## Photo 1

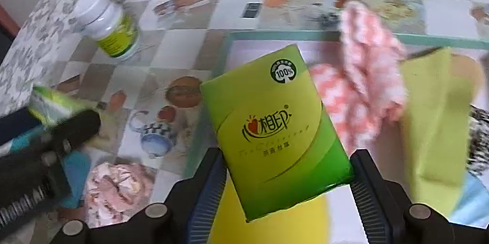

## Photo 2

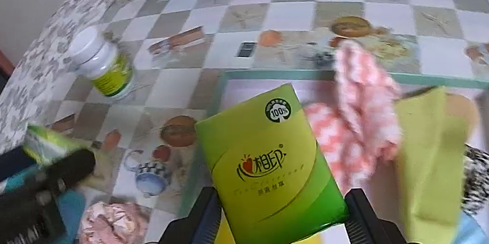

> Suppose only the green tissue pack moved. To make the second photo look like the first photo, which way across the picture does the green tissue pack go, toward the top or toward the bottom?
toward the top
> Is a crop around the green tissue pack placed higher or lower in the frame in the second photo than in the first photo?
lower
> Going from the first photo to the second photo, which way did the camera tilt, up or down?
up
